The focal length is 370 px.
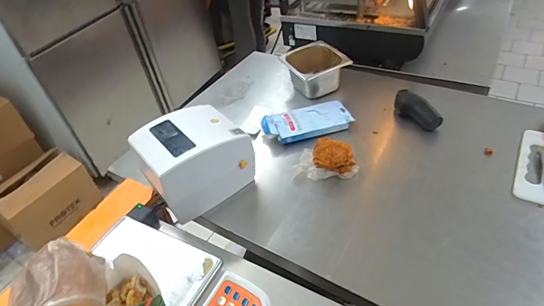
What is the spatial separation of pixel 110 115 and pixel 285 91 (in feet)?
4.09

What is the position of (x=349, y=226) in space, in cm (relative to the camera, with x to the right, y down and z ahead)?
(16.0, 15.1, 75.7)

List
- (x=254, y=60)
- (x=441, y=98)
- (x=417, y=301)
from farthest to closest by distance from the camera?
(x=254, y=60) → (x=441, y=98) → (x=417, y=301)

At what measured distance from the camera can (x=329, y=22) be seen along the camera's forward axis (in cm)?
121.6

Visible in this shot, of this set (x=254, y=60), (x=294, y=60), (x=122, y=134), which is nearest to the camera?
(x=294, y=60)

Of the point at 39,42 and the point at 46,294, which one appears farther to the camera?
the point at 39,42

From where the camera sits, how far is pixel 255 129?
3.390 feet

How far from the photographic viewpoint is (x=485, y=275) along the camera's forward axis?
644mm

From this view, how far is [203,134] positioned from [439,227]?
0.52 metres

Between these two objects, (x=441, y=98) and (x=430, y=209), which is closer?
(x=430, y=209)

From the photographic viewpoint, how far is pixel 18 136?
1837 mm

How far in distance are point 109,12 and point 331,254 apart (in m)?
1.81

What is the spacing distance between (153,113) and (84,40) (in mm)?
574

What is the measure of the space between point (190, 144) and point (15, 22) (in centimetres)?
133.4

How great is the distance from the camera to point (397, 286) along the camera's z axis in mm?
648

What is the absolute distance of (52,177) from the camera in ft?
5.98

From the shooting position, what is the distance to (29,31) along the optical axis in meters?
1.60

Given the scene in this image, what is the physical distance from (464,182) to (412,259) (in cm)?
24.7

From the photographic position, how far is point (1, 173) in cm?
187.6

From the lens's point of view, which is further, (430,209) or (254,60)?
(254,60)

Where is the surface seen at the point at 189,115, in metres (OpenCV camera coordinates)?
(-0.189, -0.086, 0.840)

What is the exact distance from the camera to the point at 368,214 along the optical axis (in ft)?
2.56

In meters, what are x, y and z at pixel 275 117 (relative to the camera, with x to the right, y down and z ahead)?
(0.009, -0.097, 1.007)
